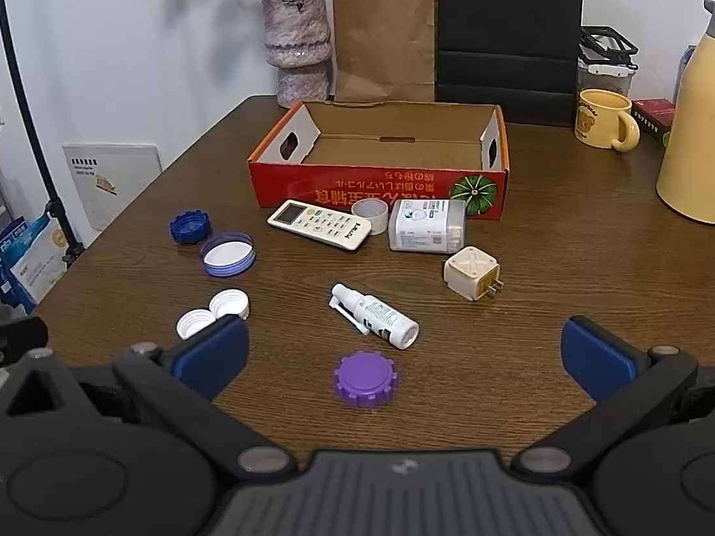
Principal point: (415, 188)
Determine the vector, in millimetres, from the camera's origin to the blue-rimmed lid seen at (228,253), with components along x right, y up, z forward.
(-212, -56, 539)
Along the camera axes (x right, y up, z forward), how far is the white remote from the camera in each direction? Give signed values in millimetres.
(-74, -28, 547)
